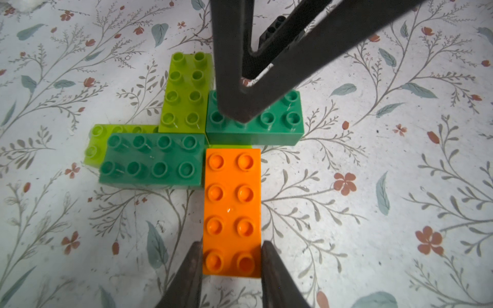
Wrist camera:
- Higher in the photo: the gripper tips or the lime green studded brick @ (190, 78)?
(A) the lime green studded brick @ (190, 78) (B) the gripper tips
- (A)
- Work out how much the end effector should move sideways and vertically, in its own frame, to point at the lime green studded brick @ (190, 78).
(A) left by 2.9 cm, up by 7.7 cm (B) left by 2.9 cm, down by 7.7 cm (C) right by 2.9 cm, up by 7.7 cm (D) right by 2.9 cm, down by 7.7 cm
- (A)
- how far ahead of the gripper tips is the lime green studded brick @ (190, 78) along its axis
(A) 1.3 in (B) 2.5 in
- (B)
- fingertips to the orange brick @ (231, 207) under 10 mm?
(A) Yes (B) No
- (B)
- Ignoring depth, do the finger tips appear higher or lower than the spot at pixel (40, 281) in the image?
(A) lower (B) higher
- (B)
